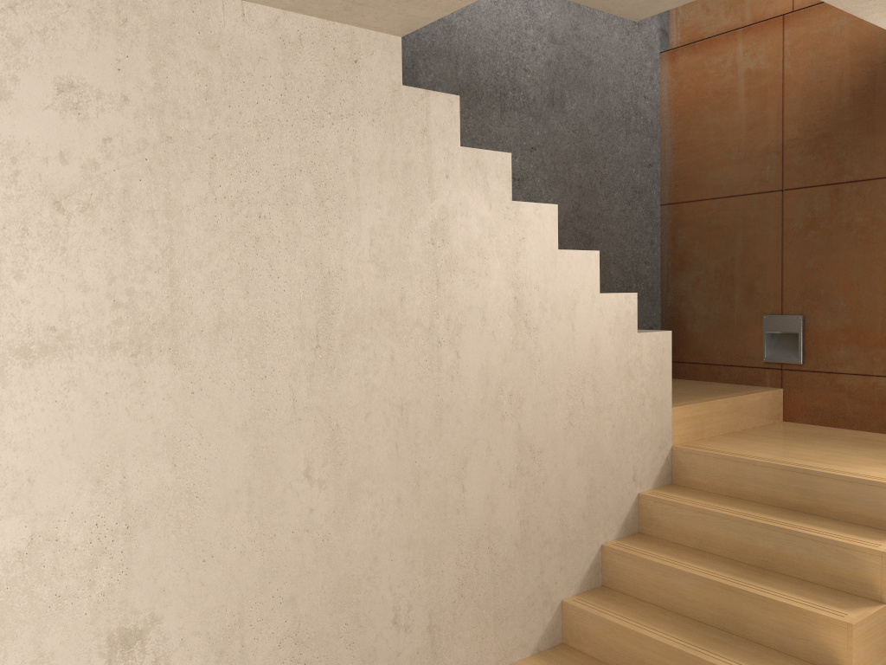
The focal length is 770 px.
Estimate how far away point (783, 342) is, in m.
4.15
